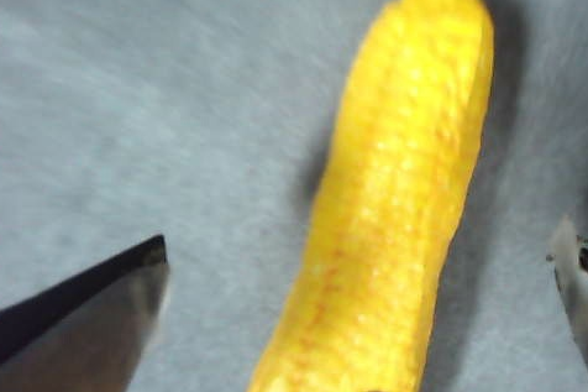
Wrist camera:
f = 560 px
| in-plane offset from the gripper's centerline to the corn seen at 351,336 | Left: 0.4 cm, down: 1.1 cm. |
| camera range to the corn seen at 351,336 | 12.2 cm. |
